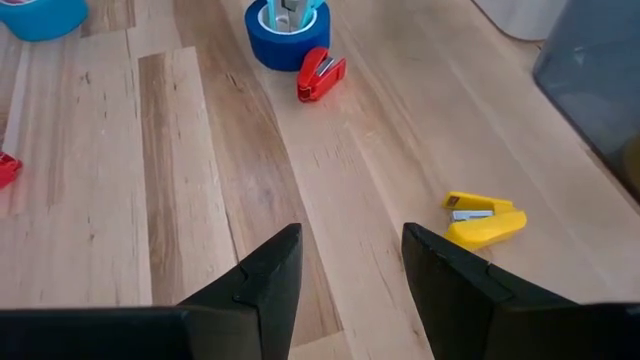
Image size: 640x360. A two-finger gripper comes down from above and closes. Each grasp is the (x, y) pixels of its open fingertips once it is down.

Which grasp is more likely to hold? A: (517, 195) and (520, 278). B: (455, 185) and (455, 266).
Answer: B

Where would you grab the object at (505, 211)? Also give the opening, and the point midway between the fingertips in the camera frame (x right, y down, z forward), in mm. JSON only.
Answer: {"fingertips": [[473, 274], [480, 189]], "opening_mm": 50, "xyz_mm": [80, 26, 173]}

